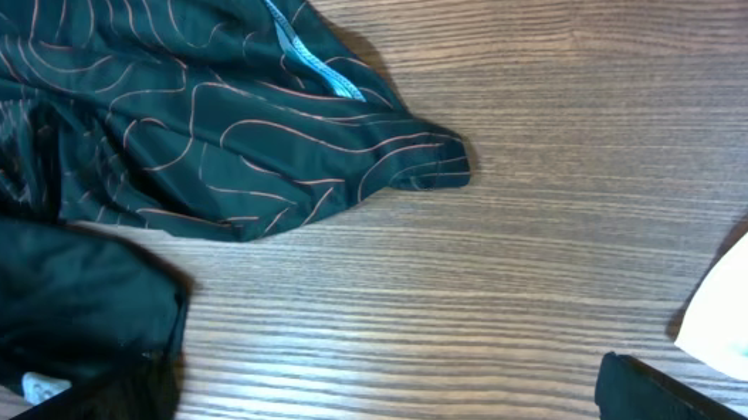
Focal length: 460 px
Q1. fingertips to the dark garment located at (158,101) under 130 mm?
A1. no

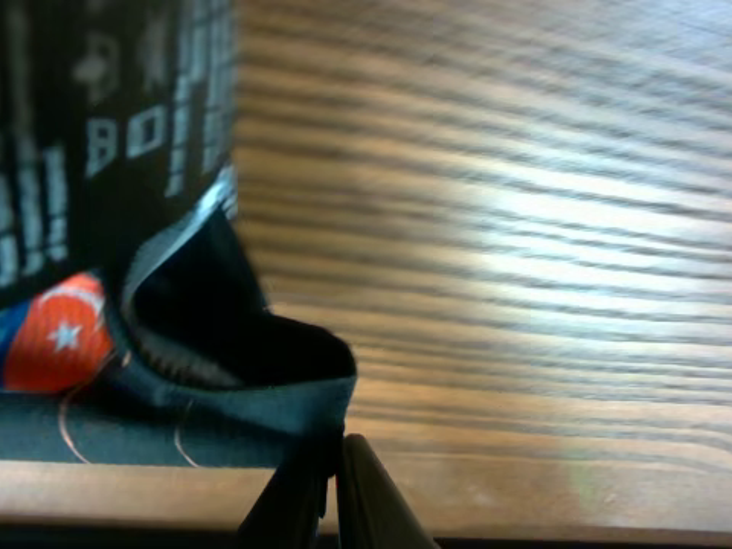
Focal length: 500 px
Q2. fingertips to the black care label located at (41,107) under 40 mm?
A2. no

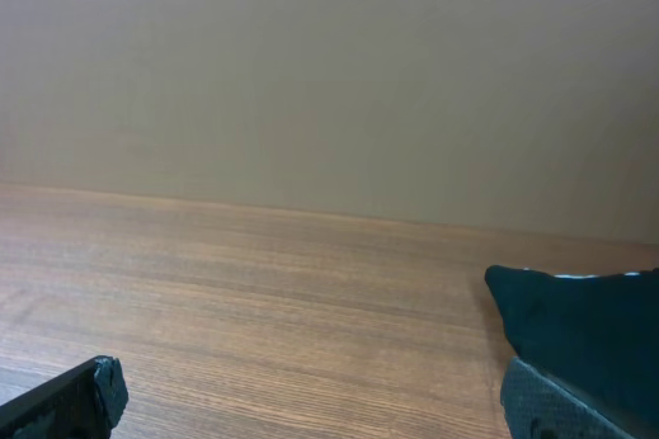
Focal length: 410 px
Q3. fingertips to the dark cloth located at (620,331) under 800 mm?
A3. yes

